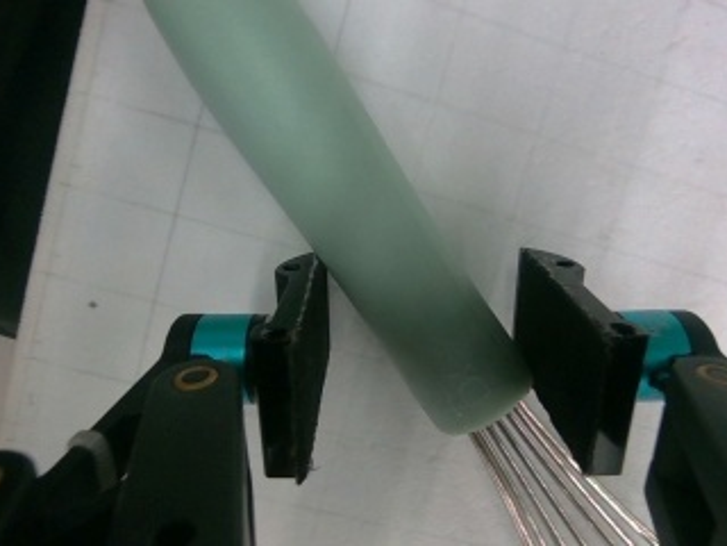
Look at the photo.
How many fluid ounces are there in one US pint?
16 fluid ounces
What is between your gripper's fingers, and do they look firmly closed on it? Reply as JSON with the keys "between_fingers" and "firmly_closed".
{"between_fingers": "pale green handle with metal wires", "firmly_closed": false}
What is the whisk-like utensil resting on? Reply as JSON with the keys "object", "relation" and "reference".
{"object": "whisk-like utensil", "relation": "on", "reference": "white surface with grid lines"}
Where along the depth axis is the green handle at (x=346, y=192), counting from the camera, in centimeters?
9.0 cm.
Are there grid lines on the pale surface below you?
Yes, faint ones.
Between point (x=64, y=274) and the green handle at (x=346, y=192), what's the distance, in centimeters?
6.4 cm.
